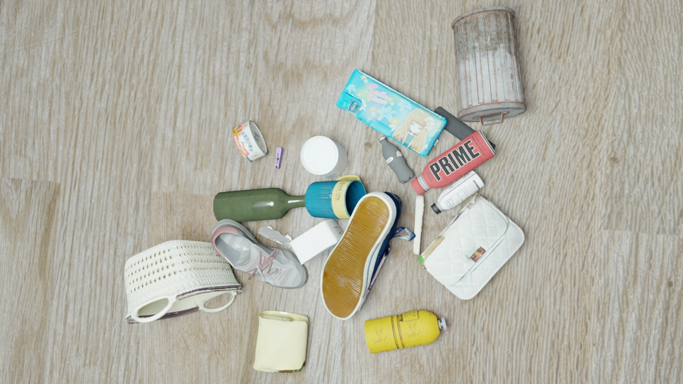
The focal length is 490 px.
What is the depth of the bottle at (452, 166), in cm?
100.7
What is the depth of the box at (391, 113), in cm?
103.7
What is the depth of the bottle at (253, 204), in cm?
108.0
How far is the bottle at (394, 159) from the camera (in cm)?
104.5
